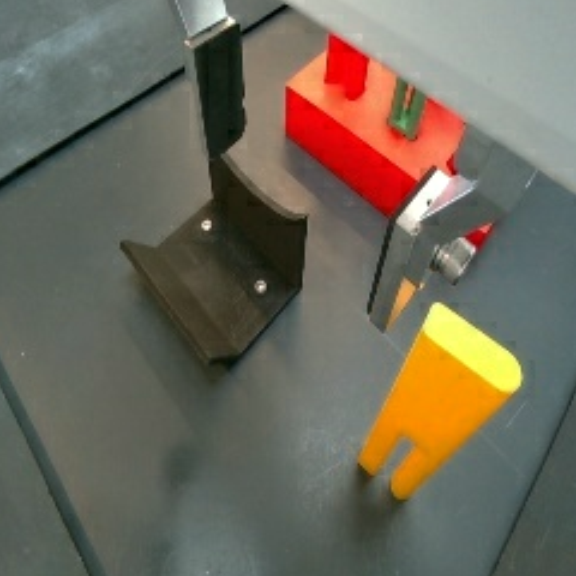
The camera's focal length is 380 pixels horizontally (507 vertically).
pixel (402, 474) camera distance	25.1 centimeters
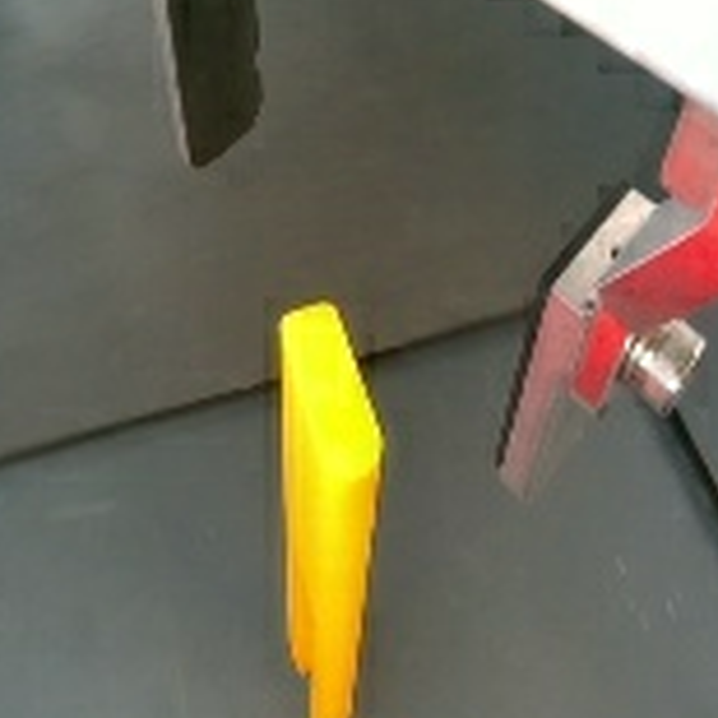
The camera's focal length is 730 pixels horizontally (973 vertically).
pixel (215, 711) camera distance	28.2 centimeters
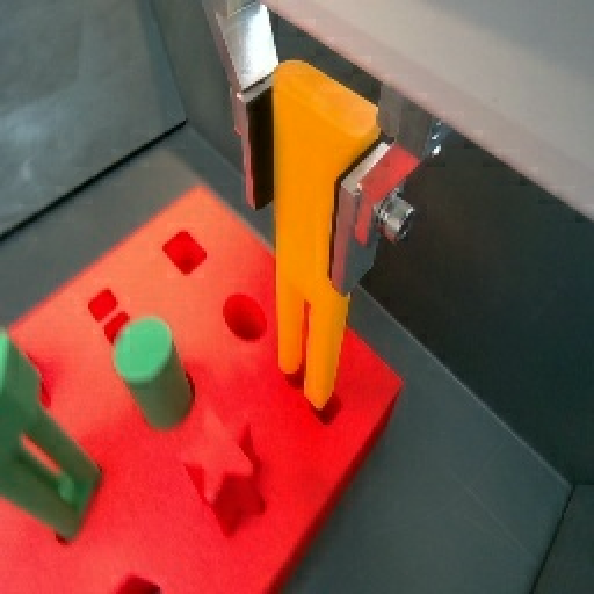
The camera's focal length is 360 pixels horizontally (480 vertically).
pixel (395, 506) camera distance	25.6 centimeters
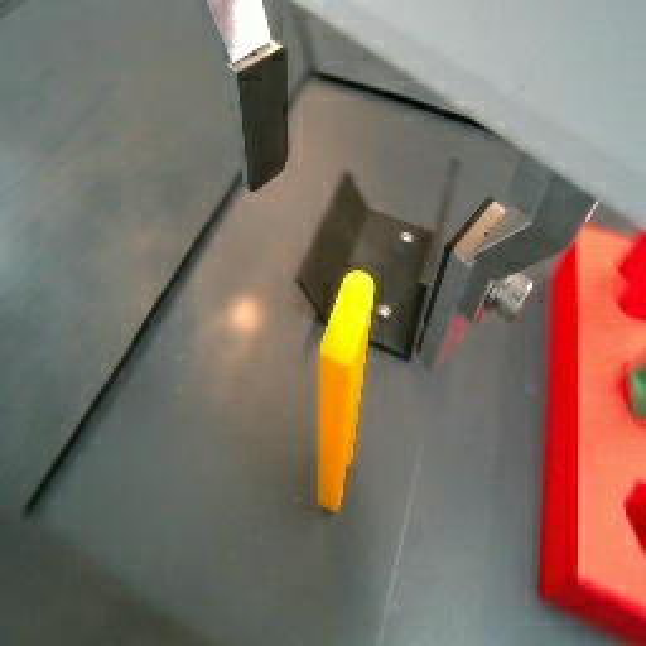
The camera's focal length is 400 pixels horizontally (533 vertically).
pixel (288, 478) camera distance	29.6 centimeters
